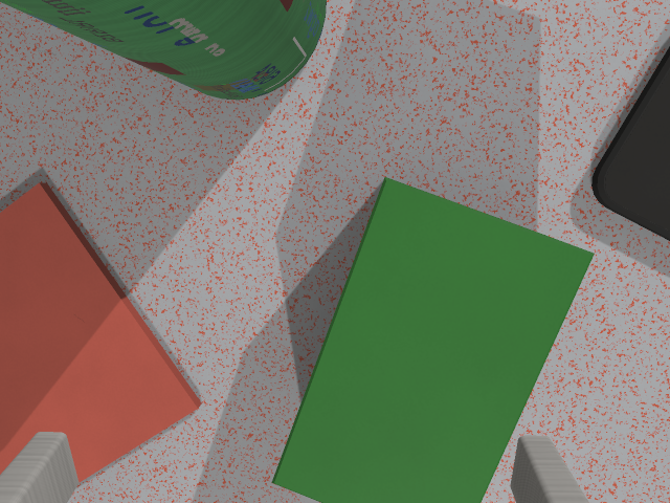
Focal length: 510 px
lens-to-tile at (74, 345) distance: 0.21 m
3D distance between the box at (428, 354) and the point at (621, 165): 0.10 m
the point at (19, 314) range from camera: 0.21 m
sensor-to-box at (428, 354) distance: 0.14 m
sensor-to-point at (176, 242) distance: 0.20 m
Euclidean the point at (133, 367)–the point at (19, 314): 0.05 m
